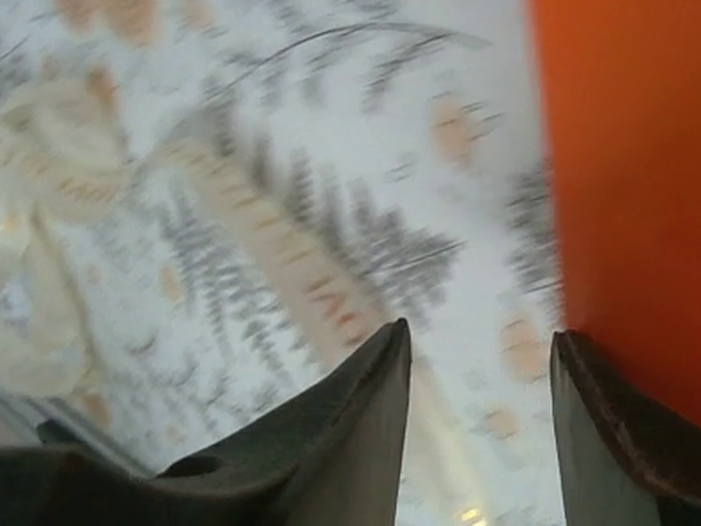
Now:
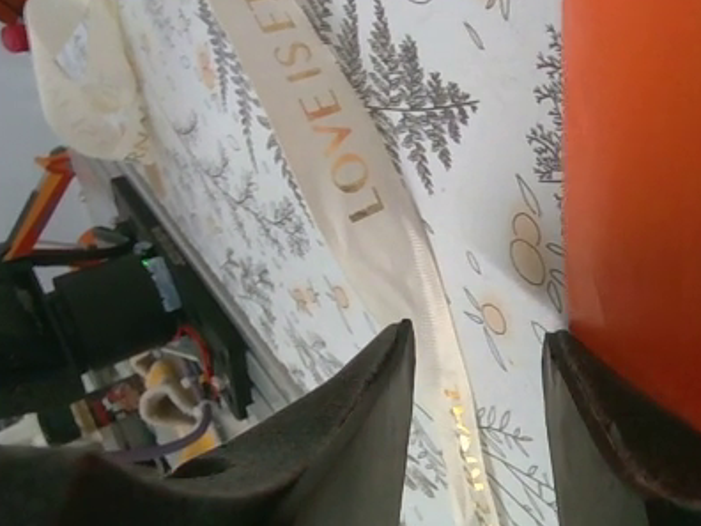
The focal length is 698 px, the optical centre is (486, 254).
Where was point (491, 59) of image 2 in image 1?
[468, 208]
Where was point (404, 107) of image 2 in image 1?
[391, 265]
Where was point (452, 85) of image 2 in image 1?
[437, 236]
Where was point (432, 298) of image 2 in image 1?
[437, 426]
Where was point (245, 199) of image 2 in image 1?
[217, 396]
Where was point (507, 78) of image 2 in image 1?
[484, 220]
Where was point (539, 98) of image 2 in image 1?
[515, 227]
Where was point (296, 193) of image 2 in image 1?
[280, 373]
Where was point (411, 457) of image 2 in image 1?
out of view
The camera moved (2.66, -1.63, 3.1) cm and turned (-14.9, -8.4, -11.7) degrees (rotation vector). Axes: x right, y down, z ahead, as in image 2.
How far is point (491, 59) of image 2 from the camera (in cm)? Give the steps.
Same point in image 1: (468, 208)
Lens distortion: small
Without the rotation = (468, 208) rotated by (14.9, 8.4, 11.7) degrees = (602, 26)
Parallax in x = 602 - 491 = 111 px
Pixels from centre = 602 - 486 = 116 px
Depth = (focal length · move right - pixels from centre · move ahead) / parallax = (698 · 2.66 - 116 · 3.1) / 111 = (1856.68 - 359.6) / 111 = 1497.08 / 111 = 13.5 cm
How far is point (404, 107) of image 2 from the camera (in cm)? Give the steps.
Same point in image 1: (391, 265)
Lens distortion: small
Without the rotation = (391, 265) rotated by (14.9, 8.4, 11.7) degrees = (511, 72)
Parallax in x = 511 - 404 = 107 px
Pixels from centre = 511 - 486 = 25 px
Depth = (focal length · move right - pixels from centre · move ahead) / parallax = (698 · 2.66 - 25 · 3.1) / 107 = (1856.68 - 77.5) / 107 = 1779.18 / 107 = 16.6 cm
